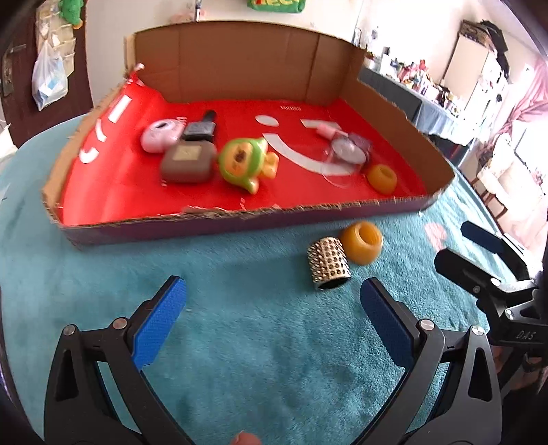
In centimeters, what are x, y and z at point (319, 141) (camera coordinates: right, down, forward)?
(6.3, -10.3, 26.3)

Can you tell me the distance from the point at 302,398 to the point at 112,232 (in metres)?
0.16

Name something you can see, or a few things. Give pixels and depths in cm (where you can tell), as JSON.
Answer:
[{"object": "studded metal cylinder", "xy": [328, 263], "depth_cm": 13.1}, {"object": "clear glass", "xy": [342, 160]}, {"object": "teal blanket", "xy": [239, 359], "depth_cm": 10.3}, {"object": "cardboard box", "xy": [239, 223], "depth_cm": 13.1}, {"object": "pink round case", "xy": [159, 135], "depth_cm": 18.1}, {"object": "brown case", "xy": [186, 162], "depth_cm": 16.6}]

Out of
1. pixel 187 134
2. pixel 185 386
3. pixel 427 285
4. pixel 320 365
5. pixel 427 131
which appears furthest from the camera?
pixel 427 131

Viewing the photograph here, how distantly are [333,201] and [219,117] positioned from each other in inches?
7.47

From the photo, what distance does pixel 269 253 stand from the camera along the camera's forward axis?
15.2cm

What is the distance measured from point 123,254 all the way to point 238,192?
109 mm

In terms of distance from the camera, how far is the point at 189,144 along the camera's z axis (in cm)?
18.2

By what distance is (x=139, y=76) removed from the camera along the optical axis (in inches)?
8.68

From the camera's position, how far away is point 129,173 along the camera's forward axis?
0.16 m

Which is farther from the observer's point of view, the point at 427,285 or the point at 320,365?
the point at 427,285

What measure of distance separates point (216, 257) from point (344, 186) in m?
0.15

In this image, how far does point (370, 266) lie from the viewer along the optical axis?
0.16 meters

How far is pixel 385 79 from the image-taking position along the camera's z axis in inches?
39.43

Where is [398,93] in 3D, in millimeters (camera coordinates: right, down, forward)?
(770, -764, 953)

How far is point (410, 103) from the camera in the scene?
89.7cm

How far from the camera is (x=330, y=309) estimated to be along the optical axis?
5.19 inches

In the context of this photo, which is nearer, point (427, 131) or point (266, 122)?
point (266, 122)
